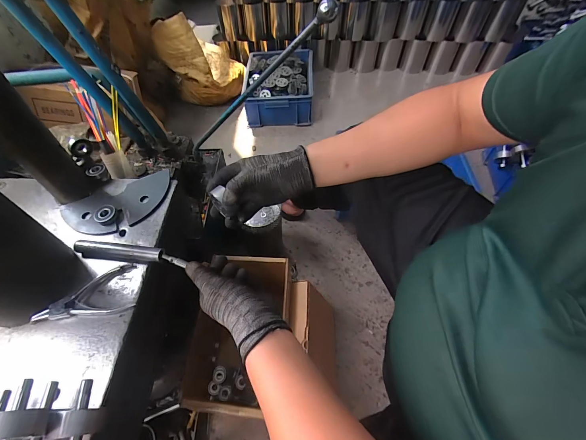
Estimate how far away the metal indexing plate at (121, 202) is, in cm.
51.2
